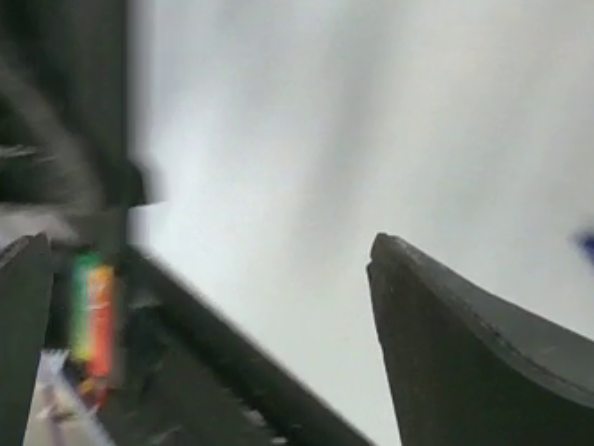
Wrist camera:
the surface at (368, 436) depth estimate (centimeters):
44.0
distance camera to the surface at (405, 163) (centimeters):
43.6
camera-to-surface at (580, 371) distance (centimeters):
8.2
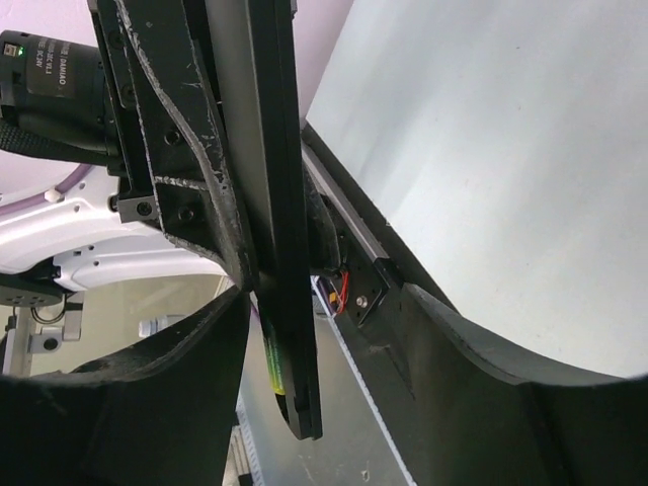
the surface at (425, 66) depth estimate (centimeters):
44.2
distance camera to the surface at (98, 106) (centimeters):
20.6
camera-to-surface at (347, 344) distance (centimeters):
50.7
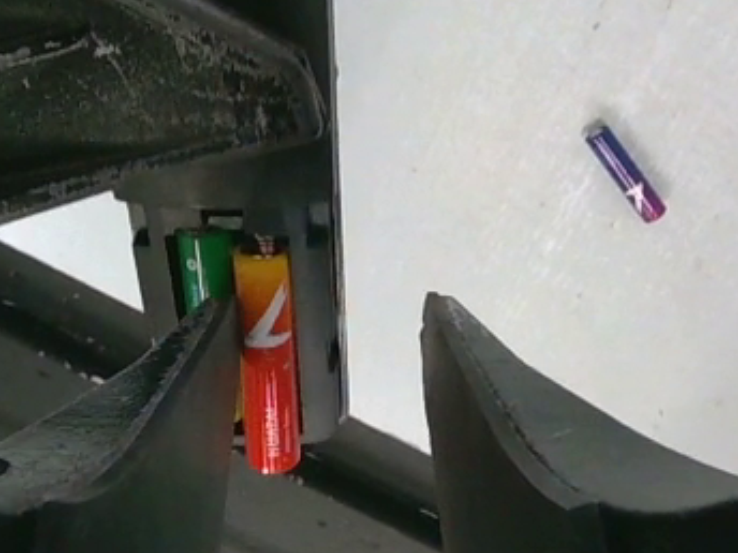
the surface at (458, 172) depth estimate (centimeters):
35.0
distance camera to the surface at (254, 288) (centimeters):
14.9
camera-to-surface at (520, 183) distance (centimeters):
34.9
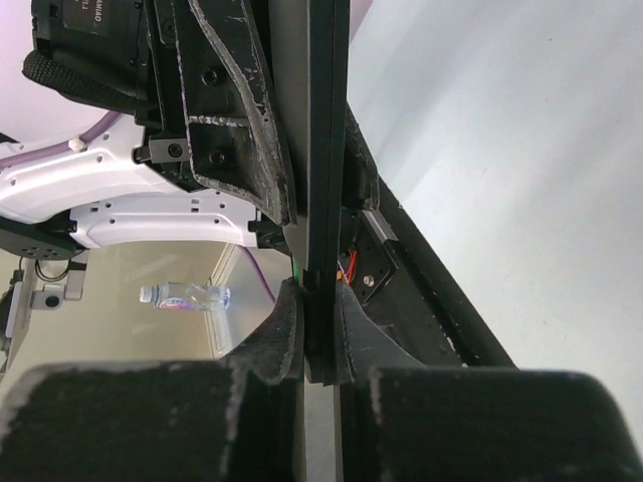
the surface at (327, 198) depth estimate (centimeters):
9.6
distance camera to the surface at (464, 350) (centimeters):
37.7
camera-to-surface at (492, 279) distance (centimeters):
36.0
